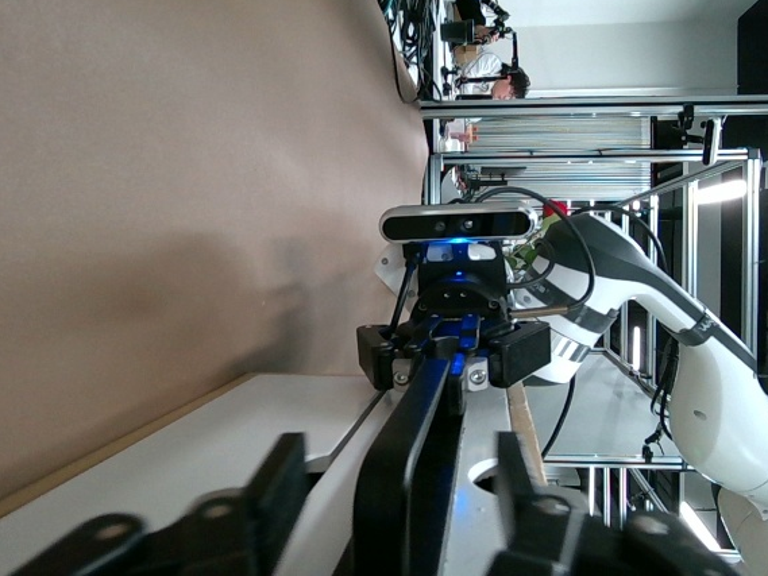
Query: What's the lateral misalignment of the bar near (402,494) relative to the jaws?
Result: right 3 mm
